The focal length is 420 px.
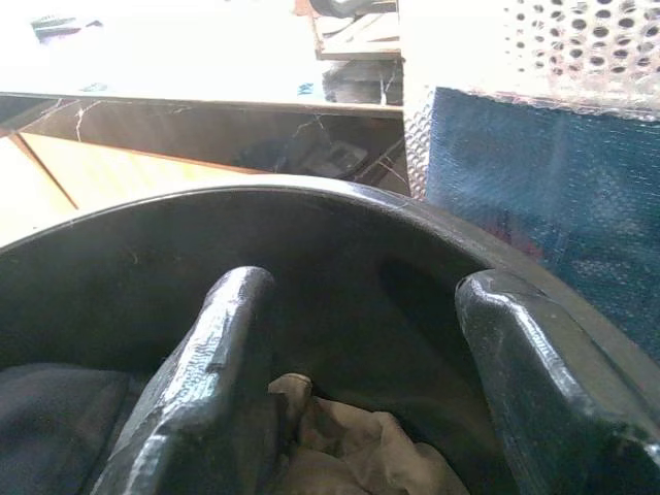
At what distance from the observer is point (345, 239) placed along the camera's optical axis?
16.2cm

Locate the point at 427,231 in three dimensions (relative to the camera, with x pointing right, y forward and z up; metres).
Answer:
(0.029, 0.130, 0.004)

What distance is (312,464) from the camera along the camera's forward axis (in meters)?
0.201

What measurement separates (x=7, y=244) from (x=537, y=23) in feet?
0.825

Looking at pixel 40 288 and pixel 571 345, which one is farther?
pixel 40 288

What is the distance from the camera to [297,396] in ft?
0.724

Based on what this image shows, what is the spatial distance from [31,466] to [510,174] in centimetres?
24.7

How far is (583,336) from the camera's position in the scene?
0.067 m

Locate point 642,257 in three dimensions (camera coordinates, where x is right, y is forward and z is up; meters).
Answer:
(0.146, 0.198, -0.005)

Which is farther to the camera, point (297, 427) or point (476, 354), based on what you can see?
point (297, 427)

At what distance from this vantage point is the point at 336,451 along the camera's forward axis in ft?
0.682

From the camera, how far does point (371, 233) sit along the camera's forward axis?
152mm

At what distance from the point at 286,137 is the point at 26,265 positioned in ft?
1.007

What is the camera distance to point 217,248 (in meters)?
0.194

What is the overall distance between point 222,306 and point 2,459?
135 mm

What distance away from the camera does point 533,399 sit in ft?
0.222

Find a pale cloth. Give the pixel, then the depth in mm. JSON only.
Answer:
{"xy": [351, 450], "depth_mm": 206}

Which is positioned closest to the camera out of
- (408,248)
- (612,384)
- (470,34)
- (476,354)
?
(612,384)
